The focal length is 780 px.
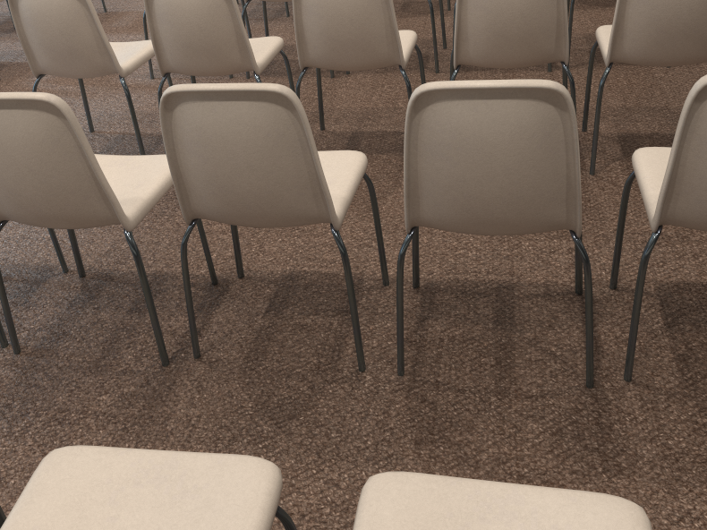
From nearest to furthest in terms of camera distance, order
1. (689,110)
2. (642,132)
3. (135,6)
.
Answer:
(689,110), (642,132), (135,6)

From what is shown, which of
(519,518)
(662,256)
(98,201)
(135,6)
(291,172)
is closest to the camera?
(519,518)

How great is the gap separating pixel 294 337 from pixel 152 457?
1.01m

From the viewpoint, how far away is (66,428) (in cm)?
221

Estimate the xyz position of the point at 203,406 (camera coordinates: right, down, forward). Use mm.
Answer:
(-414, 383, 2233)

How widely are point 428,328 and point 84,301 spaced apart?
46.2 inches

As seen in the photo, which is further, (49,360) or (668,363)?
(49,360)

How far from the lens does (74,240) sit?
2733mm

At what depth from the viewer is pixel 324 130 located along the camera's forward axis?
3.72 meters

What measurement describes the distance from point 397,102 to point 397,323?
2.01 m

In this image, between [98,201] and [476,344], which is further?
[476,344]

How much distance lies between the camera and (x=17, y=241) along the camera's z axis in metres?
3.08

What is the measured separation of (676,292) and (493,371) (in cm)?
68

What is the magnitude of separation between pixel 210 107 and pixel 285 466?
2.97ft

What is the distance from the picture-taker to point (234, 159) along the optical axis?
1.91m

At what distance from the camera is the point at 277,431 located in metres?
2.13

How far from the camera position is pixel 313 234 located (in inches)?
115

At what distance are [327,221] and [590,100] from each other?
7.05 feet

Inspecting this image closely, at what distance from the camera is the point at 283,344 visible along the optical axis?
7.95ft

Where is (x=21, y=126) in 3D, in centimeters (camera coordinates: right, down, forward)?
(-83, -34, 193)

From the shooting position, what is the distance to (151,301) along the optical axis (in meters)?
2.27

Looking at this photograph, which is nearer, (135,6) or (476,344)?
(476,344)

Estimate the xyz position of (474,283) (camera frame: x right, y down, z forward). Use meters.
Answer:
(0.39, 0.06, 2.60)
